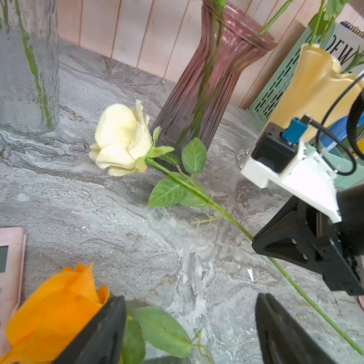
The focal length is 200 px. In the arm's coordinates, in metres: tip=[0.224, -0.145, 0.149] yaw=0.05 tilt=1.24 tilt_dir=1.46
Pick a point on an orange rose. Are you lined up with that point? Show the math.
Orange rose: at (55, 318)
Where the gripper would land if lowered vertically: (136, 334)
Offset right in the image ≈ -0.059 m
Offset up in the image ≈ 0.003 m
Image right, in the arm's axes = (cos(yaw), sin(yaw)) = (cos(0.05), sin(0.05)) = (0.999, 0.050)
Image up, in the arm's axes = (-sin(yaw), cos(yaw)) = (-0.050, 0.999)
Move = offset right · image right + offset up · image up = -0.059 · (0.999, 0.050) + 0.003 · (-0.050, 0.999) = (-0.059, 0.000) m
Target = tip + move = (0.224, -0.145) + (-0.059, 0.000) = (0.165, -0.145) m
Distance to move = √((-0.059)² + 0.000²) = 0.059 m
Lined up (within 0.02 m)? 0.059 ≥ 0.02, so no
